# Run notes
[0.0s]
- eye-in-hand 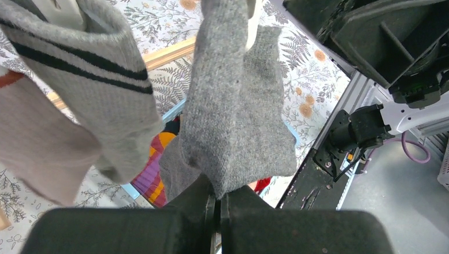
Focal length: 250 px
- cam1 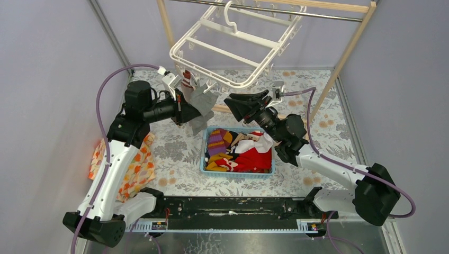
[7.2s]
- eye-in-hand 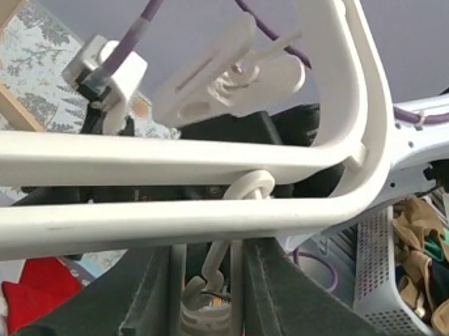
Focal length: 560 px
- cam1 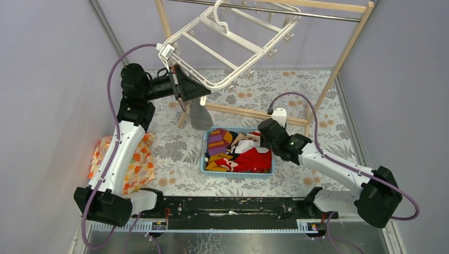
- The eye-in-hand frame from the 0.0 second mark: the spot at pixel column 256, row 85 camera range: 0.126 metres
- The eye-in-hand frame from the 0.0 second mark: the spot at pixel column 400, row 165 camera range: 0.708 metres
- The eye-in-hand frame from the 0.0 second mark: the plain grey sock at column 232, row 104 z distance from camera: 0.097 metres
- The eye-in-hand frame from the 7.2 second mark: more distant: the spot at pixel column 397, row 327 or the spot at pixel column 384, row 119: The spot at pixel column 384, row 119
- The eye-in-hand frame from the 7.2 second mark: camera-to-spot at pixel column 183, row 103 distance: 0.192 metres
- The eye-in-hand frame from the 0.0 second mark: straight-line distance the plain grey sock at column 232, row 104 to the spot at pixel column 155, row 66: 0.461 metres
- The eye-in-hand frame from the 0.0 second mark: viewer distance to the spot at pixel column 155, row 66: 0.518 metres
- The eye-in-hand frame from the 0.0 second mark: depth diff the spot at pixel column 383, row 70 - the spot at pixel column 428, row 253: -0.451 metres
